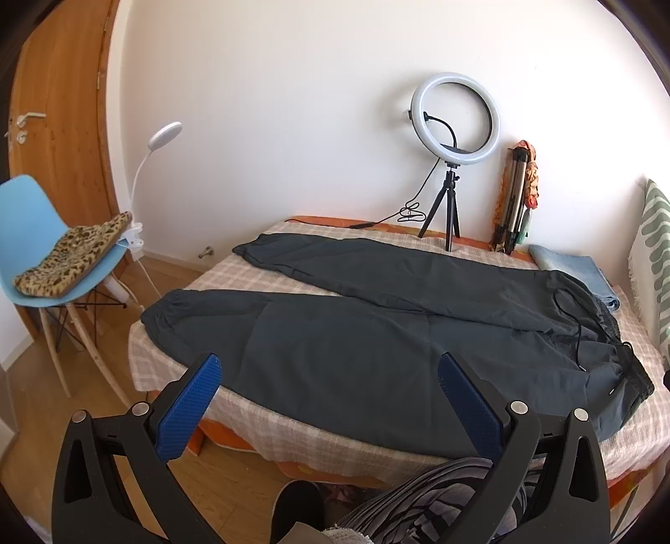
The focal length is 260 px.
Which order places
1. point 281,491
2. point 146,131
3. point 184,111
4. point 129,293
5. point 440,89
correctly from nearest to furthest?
point 281,491, point 440,89, point 129,293, point 184,111, point 146,131

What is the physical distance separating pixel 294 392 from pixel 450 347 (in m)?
0.21

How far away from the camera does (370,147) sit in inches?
26.44

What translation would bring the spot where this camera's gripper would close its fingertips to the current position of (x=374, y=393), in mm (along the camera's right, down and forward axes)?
(49, 99, 138)

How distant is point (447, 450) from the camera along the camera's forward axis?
20.0cm

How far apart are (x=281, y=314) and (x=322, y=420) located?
0.604 feet

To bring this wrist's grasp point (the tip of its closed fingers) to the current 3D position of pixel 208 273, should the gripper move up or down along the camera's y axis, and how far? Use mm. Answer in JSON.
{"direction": "up", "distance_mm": 42}

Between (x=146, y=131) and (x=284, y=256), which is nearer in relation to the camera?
(x=284, y=256)

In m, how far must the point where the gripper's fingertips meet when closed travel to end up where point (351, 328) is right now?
0.23

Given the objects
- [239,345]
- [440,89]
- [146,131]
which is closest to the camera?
[239,345]

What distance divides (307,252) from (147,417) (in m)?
0.52

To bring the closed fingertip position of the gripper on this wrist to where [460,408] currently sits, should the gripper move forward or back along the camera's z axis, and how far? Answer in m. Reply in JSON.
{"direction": "back", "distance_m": 0.050}

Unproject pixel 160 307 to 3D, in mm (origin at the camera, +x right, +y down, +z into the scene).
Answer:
(-311, 57, 394)

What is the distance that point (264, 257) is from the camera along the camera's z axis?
0.56 m

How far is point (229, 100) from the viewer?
2.365 feet

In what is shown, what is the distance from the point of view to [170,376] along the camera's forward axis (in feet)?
1.09

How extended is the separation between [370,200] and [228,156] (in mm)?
564

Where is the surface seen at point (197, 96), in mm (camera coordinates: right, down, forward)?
(-538, -726, 744)

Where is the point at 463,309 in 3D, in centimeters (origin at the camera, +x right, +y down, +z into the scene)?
(21.5, 5.3, 37.5)

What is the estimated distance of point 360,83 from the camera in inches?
22.59

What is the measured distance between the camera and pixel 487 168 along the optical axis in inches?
22.37

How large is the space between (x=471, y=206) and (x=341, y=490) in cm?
79.6

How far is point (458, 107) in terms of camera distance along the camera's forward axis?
1.668 ft

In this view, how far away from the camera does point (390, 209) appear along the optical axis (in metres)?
0.75

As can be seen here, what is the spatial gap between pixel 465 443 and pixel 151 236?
68.05 inches

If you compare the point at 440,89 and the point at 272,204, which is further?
the point at 272,204
